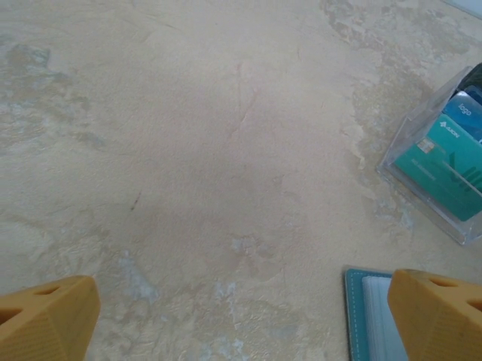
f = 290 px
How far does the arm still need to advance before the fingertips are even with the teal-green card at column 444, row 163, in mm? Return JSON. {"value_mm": 165}
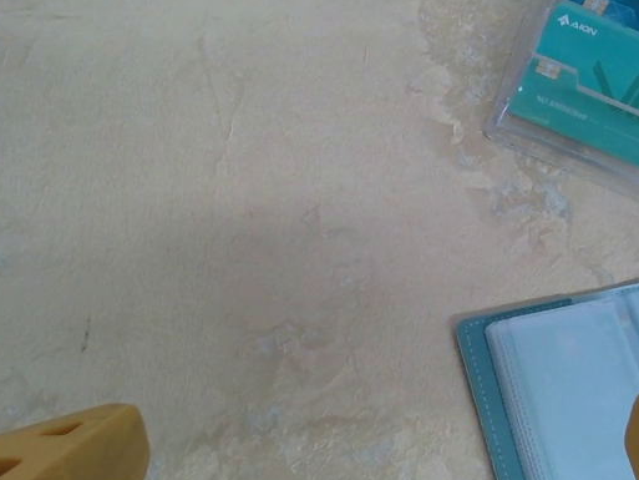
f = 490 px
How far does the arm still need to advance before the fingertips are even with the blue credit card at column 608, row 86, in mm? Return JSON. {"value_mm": 178}
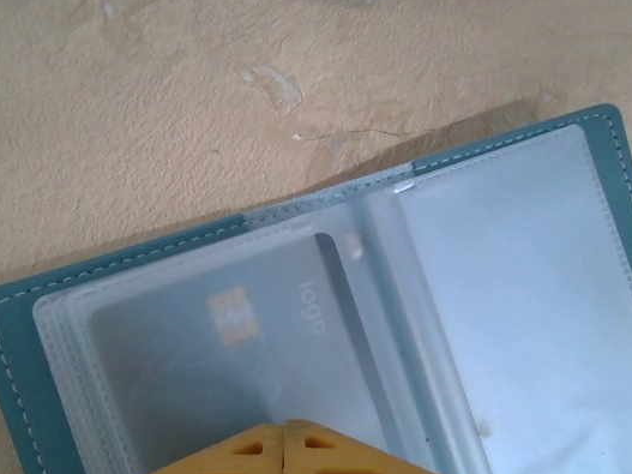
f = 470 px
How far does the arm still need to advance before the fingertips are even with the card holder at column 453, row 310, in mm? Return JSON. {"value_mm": 25}
